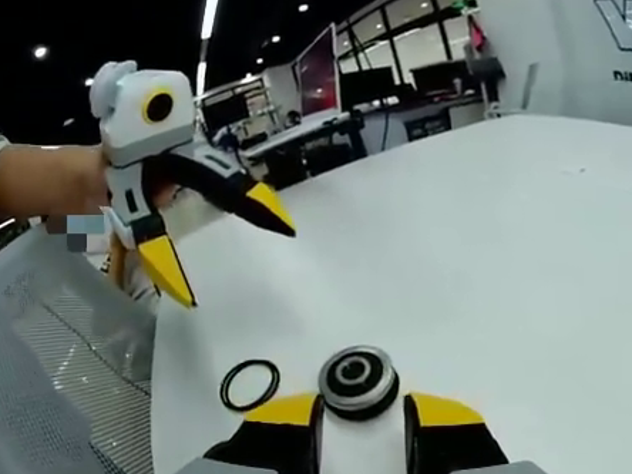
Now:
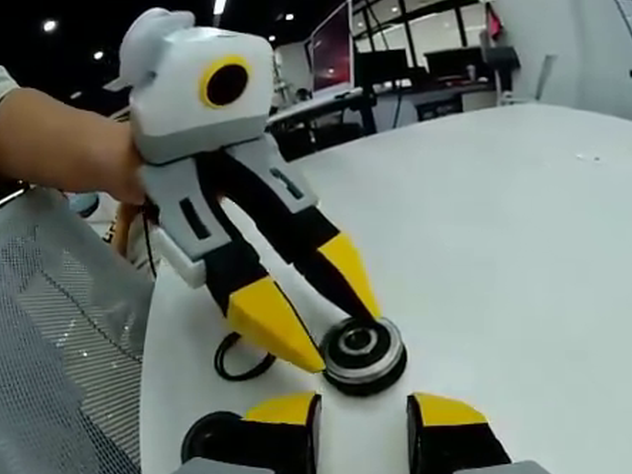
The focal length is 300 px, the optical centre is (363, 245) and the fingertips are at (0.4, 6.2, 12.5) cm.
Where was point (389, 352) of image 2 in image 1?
[382, 379]
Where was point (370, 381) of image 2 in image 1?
[366, 407]
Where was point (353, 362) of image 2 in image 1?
[349, 390]
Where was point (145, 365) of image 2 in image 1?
[154, 394]
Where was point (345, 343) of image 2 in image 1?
[341, 374]
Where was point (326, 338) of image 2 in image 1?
[323, 369]
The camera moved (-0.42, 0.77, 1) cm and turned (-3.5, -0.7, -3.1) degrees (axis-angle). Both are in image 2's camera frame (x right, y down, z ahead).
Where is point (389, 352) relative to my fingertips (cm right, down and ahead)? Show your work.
In image 1: (382, 379)
Lens distortion: small
Without the rotation = (382, 379) rotated by (3.5, 0.7, 3.1) degrees = (379, 359)
Shift in x = 379 − 389 = -10 px
Pixels from centre = 379 − 363 = 16 px
Depth = (focal length × move right − pixels from centre × move ahead) ÷ shift = (300 × (-0.42) − 16 × 1) ÷ (-10) = (-126 − 16) ÷ (-10) = -142 ÷ (-10) = 14.2 cm
Right of the camera ≈ 1.3 cm
Down from the camera ≈ 5.3 cm
Offset = (right, down, depth) − fingertips = (1.3, 5.3, 14.2) − (0.4, 6.2, 12.5) = (0.9, -0.9, 1.7) cm
Is that point where the fingertips would close? no
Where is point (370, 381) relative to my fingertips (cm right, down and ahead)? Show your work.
In image 1: (366, 407)
Lens distortion: too large to triangulate
Estimated depth ≈ 12.7 cm
Right of the camera ≈ 0.4 cm
Down from the camera ≈ 6.2 cm
Offset = (right, down, depth) − fingertips = (0.4, 6.2, 12.7) − (0.4, 6.2, 12.5) = (0.0, 0.0, 0.2) cm
Is that point where the fingertips would close? yes
